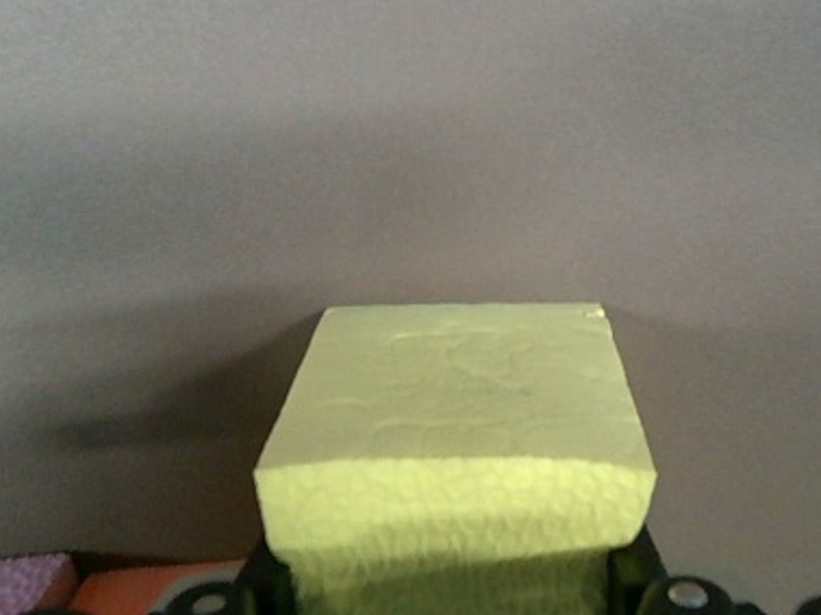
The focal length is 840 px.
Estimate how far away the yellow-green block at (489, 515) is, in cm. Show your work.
True span ≈ 5.5 cm
Opposite edges: (263, 515), (643, 515)
Span in the image = 643 − 263 = 380 px
Depth = focal length × true span / span in the image = 840 × 5.5 / 380 = 12.2 cm
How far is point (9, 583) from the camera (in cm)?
18.8
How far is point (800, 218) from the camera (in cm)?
17.7
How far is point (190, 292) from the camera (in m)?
0.17
